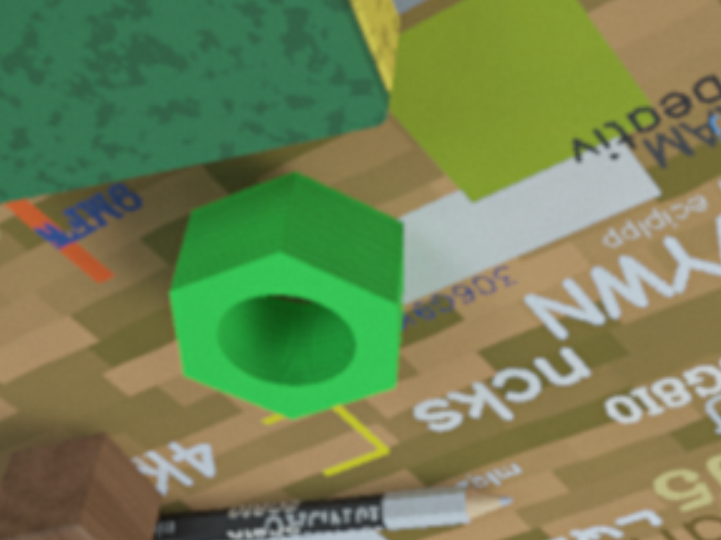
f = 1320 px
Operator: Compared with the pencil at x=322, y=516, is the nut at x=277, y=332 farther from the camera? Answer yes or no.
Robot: No.
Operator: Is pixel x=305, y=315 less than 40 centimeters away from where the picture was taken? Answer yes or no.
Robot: Yes.
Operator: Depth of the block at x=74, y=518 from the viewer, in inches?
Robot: 10.8 inches.
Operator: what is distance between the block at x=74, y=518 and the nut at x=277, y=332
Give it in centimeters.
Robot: 6.3 centimeters.
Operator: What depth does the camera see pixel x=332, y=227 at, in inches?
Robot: 8.9 inches.
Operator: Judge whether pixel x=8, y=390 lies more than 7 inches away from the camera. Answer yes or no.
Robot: Yes.
